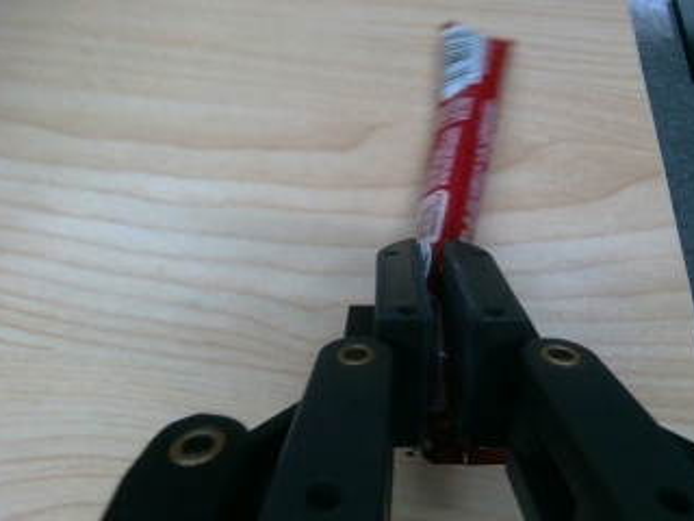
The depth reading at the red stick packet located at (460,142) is 5 inches.
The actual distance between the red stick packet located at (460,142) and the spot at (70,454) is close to 5 inches.
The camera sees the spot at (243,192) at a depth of 6 inches.
